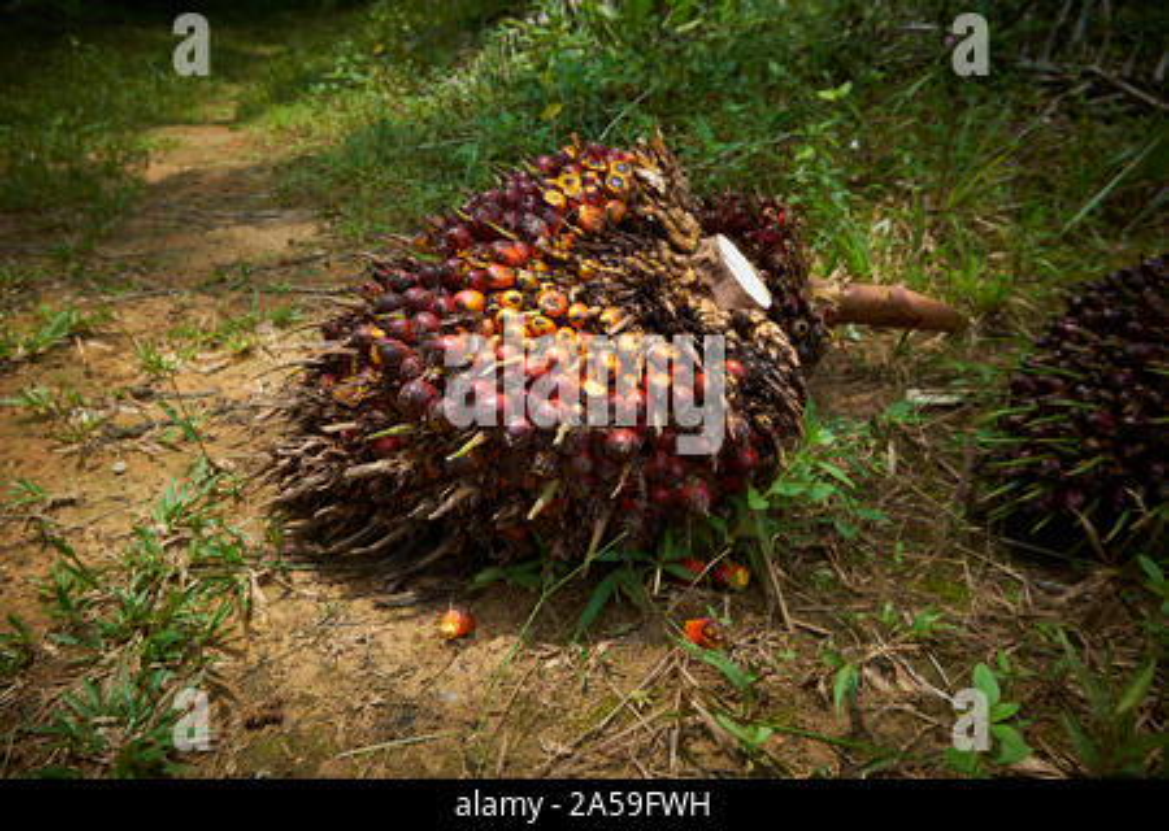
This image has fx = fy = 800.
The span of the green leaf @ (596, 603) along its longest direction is 6.7 centimeters.
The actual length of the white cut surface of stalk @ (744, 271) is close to 7.5 centimeters.
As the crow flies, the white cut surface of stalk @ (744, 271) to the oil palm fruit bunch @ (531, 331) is 19.8 centimeters.
